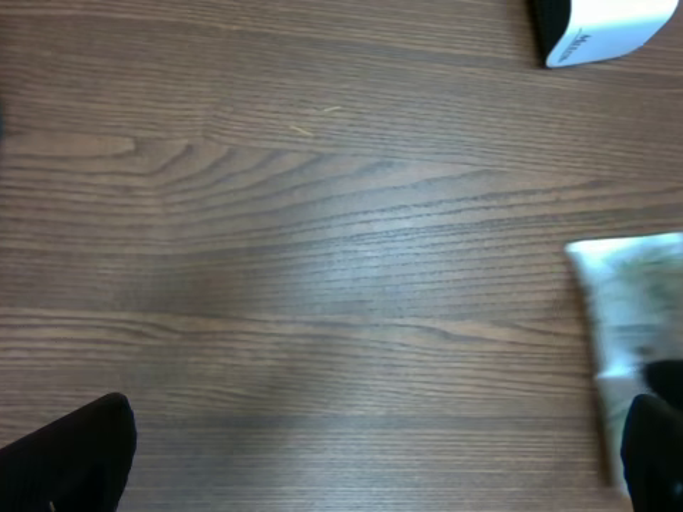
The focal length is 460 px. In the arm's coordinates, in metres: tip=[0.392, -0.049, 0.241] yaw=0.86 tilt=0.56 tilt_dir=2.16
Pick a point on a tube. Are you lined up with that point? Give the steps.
Tube: pixel (631, 269)
Going straight down, the gripper lands at: (315, 330)
Error right in the picture ≈ 0.259 m
Error up in the picture ≈ 0.050 m
Picture right, in the arm's axes = (cos(yaw), sin(yaw)) = (cos(0.86), sin(0.86)) = (0.652, 0.758)
Picture up, in the arm's axes = (-sin(yaw), cos(yaw)) = (-0.758, 0.652)
Move = error right × picture right + error up × picture up = 0.259 × (0.652, 0.758) + 0.050 × (-0.758, 0.652) = (0.131, 0.229) m
Goal = tip + move = (0.392, -0.049) + (0.131, 0.229) = (0.523, 0.180) m
Length of the move = √(0.131² + 0.229²) = 0.264 m
Lined up (within 0.02 m)? 0.264 ≥ 0.02, so no
